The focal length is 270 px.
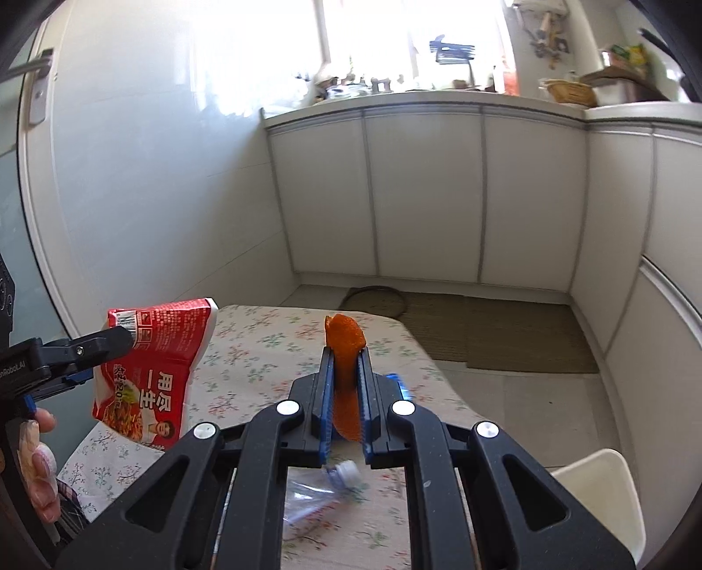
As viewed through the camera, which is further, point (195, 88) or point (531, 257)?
point (531, 257)

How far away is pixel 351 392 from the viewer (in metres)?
0.114

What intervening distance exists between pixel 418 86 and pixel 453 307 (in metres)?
1.136

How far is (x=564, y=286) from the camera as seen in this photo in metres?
0.784

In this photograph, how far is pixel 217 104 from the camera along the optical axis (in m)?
0.659

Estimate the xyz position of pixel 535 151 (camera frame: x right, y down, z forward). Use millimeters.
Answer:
(603, -441, 619)

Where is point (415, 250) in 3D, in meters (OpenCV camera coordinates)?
(0.253, -0.145, 0.959)

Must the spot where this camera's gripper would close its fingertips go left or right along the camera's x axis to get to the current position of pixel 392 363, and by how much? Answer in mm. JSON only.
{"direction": "right", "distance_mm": 74}

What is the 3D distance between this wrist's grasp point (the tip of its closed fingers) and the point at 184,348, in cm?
12.3

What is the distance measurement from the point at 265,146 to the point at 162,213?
518 mm

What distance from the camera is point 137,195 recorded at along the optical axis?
0.499 meters

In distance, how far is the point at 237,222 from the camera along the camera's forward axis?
2.813ft

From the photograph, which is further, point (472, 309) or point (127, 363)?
point (472, 309)

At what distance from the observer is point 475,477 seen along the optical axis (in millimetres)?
55

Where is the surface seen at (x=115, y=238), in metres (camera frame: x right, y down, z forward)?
(-0.546, -0.123, 0.460)

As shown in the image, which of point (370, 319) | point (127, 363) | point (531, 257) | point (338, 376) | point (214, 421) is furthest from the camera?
point (531, 257)

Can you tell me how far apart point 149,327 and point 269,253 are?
92.7 centimetres

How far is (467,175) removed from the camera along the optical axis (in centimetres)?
75.5

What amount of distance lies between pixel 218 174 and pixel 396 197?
1.970 ft

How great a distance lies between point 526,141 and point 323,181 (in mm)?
735

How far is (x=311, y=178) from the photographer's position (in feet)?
3.132

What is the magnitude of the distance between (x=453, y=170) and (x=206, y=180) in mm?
778

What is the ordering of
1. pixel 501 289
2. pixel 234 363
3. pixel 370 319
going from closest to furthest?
pixel 234 363
pixel 370 319
pixel 501 289

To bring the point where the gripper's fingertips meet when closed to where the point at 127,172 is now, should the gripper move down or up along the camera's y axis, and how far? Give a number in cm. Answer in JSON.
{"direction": "up", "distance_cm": 32.3}

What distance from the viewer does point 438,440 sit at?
0.198ft

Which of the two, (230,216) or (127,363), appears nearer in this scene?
(127,363)

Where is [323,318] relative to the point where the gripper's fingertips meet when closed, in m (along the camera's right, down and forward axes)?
(-0.046, 0.019, 0.410)
